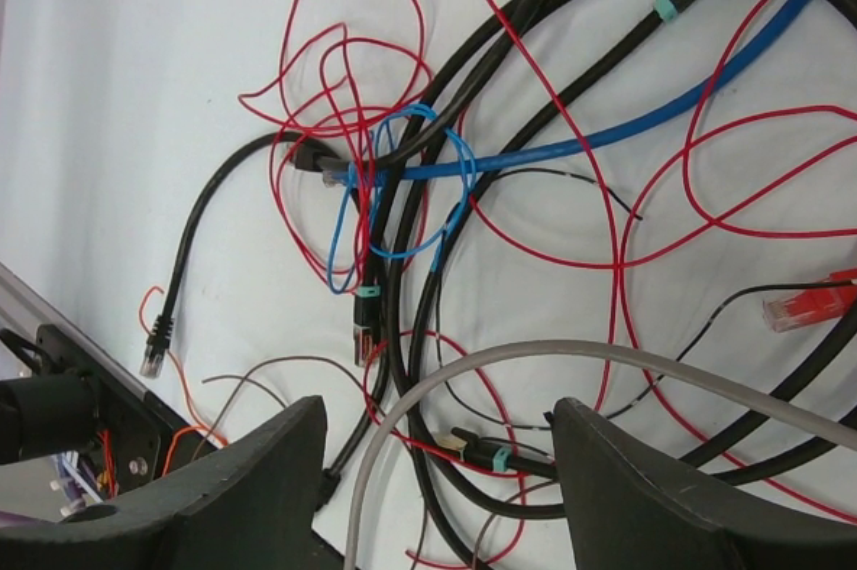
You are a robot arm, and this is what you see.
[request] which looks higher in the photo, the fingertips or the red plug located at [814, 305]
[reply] In the photo, the red plug located at [814, 305] appears higher than the fingertips.
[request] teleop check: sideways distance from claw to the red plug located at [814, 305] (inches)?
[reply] Around 4.9 inches right.
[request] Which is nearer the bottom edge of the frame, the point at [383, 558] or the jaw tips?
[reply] The point at [383, 558] is closer to the bottom edge than the jaw tips.
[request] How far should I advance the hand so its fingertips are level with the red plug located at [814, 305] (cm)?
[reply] Something like 4.7 centimetres.
